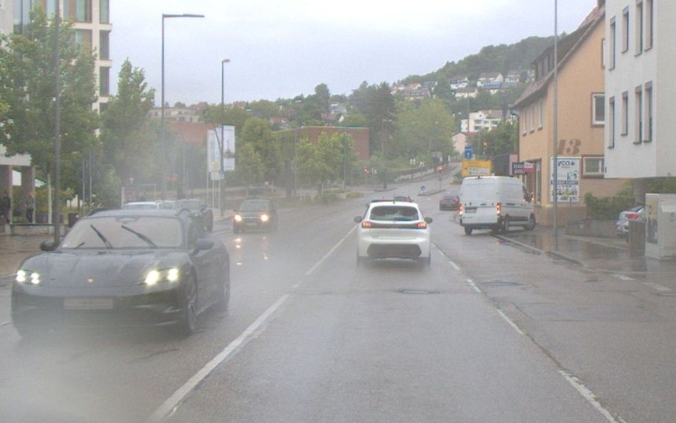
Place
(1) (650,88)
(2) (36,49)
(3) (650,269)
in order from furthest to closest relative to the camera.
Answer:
(2) (36,49) > (1) (650,88) > (3) (650,269)

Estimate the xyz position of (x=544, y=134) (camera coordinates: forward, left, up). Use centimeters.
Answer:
(5830, -1090, 388)

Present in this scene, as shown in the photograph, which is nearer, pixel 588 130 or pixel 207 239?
pixel 207 239

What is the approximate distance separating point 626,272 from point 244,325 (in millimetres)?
12098

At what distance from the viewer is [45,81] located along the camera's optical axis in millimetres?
46810

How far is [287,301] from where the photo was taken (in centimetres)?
1693

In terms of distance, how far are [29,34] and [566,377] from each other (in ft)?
139

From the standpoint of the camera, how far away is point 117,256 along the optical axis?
12757mm

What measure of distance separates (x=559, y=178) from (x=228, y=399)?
49.9 meters

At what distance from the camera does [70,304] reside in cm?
1269

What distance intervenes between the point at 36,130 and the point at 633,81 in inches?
996

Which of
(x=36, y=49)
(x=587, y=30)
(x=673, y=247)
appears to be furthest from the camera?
(x=587, y=30)

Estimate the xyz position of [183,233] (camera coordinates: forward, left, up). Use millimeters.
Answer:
(12858, 1760, -246)

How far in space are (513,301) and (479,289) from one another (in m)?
1.99

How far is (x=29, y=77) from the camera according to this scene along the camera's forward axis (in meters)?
47.8

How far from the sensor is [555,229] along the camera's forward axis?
46944 mm

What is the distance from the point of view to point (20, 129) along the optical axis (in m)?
47.5

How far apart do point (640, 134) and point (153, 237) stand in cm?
2728

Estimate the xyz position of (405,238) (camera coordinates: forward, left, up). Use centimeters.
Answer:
(2447, -149, -58)

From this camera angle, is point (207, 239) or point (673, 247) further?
point (673, 247)

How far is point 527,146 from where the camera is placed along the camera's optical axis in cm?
6596

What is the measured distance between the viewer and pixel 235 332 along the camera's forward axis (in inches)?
514

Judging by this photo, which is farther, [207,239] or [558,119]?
[558,119]
